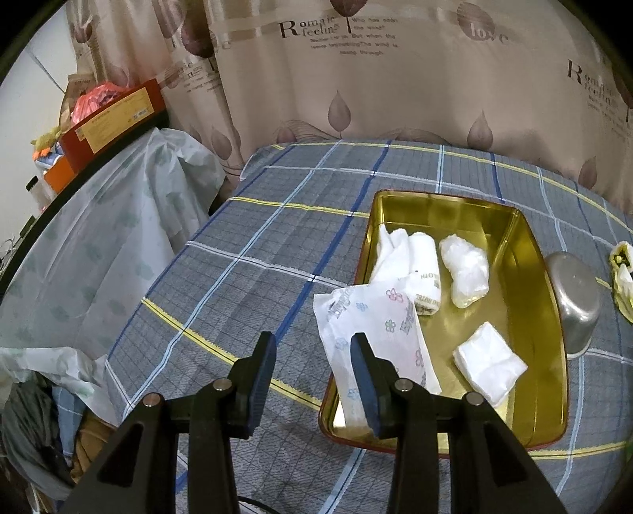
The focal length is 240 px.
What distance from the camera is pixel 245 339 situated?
0.692ft

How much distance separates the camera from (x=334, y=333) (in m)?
0.14

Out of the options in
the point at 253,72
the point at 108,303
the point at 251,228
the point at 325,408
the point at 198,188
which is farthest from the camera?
the point at 198,188

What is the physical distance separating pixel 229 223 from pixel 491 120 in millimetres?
483

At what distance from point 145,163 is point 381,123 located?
0.63 meters

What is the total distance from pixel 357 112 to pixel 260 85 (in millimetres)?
209

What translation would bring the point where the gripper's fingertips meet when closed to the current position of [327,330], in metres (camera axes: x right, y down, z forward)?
(0.009, 0.001, 0.013)

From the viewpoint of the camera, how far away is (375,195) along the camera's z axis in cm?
23.8

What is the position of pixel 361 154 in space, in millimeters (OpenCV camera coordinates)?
(89, -212, 396)

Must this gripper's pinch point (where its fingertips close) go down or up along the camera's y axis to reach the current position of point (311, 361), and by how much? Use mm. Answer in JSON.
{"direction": "down", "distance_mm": 38}

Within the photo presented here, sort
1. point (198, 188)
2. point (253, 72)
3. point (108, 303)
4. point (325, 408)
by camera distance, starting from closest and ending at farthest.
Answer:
point (325, 408)
point (253, 72)
point (108, 303)
point (198, 188)

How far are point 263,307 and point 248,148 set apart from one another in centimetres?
41.3

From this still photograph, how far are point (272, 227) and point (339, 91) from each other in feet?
1.06

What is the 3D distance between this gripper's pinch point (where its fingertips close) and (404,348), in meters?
0.06

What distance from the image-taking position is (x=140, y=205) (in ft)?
1.81

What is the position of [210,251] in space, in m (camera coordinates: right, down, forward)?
(-0.136, -0.028, 0.305)

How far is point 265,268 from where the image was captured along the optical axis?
265mm

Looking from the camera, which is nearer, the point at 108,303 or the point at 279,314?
the point at 279,314

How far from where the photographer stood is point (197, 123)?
55.7cm

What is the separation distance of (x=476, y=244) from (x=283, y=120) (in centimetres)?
47.5

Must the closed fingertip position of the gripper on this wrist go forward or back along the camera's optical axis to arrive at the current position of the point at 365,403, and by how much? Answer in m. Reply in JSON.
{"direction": "back", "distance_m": 0.048}

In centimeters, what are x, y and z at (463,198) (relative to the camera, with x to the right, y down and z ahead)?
(16.0, -7.8, 21.2)

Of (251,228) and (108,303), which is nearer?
(251,228)

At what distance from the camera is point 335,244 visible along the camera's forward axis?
26.8 cm

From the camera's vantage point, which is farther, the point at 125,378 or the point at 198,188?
the point at 198,188

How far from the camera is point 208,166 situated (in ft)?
2.24

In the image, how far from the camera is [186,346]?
0.709 feet
